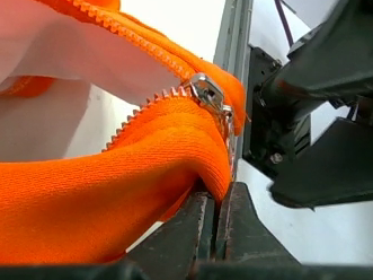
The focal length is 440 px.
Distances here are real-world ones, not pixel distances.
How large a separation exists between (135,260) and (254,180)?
364mm

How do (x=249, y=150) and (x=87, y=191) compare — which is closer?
(x=87, y=191)

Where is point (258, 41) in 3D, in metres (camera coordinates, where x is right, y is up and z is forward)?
(0.101, 0.138, 0.613)

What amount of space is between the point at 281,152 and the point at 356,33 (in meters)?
0.331

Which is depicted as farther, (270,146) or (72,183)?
(270,146)

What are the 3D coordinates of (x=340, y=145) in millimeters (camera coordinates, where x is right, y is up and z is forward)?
(68, -2, 188)

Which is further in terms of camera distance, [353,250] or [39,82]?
[353,250]

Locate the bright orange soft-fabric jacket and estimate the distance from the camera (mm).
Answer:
(46, 193), 128 mm

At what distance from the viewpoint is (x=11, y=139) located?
1.000 ft

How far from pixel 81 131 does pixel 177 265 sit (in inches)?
10.88

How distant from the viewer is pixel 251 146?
1.513 feet

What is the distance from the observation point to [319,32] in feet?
0.525

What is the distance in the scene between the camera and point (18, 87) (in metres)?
0.312

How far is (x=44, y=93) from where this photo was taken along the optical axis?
34.1cm

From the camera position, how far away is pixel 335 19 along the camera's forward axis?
0.163 m

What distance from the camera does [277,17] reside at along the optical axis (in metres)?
0.703

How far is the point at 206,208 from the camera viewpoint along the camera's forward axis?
0.388ft

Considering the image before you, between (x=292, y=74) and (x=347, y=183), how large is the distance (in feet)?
0.172

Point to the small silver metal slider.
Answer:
(209, 94)
